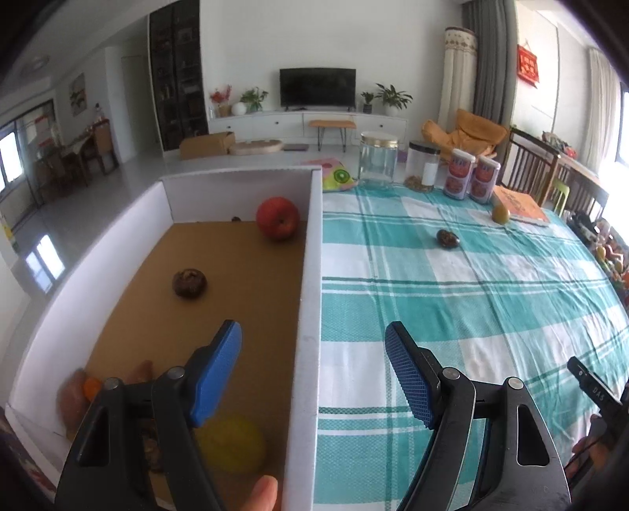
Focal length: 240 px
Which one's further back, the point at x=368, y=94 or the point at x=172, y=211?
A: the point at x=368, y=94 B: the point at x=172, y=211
A
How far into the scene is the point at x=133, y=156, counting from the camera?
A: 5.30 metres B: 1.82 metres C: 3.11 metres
C
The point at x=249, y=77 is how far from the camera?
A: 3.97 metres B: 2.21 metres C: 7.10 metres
B
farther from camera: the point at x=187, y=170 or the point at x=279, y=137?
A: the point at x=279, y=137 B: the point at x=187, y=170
A
